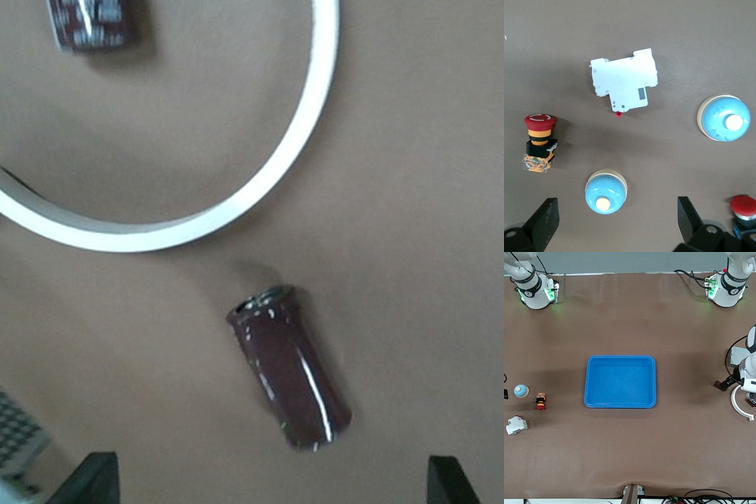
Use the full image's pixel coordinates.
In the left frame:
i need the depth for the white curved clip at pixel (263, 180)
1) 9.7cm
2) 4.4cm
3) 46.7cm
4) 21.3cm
4) 21.3cm
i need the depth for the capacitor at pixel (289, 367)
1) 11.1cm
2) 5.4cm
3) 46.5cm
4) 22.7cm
4) 22.7cm
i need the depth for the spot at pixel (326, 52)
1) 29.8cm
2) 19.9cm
2) 19.9cm
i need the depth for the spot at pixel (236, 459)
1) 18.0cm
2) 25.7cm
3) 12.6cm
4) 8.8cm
2) 25.7cm
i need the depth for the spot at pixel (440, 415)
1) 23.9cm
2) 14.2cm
1) 23.9cm
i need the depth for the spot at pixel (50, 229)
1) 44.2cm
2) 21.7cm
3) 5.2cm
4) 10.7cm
2) 21.7cm
